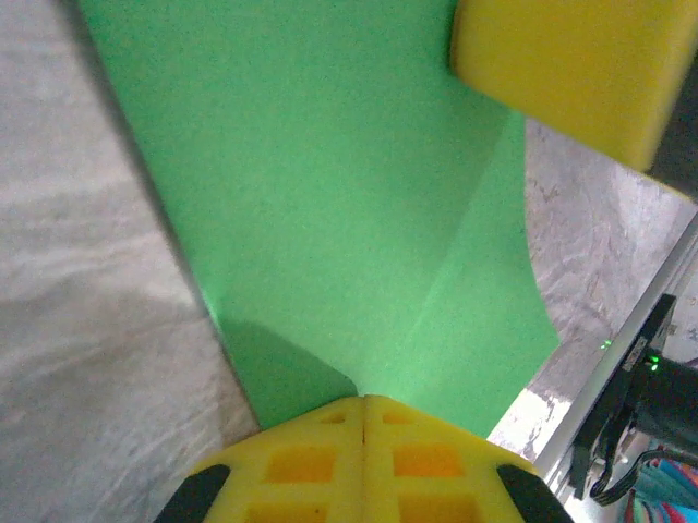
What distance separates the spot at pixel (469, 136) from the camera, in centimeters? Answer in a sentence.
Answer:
From where the picture was taken, the spot at pixel (469, 136) is about 9.6 centimeters away.
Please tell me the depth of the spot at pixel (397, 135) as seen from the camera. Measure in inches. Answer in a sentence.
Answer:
Seen from the camera, the spot at pixel (397, 135) lies at a depth of 3.1 inches.
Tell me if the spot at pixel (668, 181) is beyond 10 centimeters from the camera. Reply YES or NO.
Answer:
NO
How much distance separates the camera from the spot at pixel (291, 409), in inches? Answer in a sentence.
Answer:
From where the picture was taken, the spot at pixel (291, 409) is about 3.1 inches away.
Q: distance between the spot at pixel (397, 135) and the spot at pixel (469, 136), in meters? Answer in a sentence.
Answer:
From the spot at pixel (397, 135) to the spot at pixel (469, 136) it is 0.025 meters.
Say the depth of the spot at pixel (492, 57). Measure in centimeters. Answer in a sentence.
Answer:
From the lens, the spot at pixel (492, 57) is about 7.6 centimeters away.
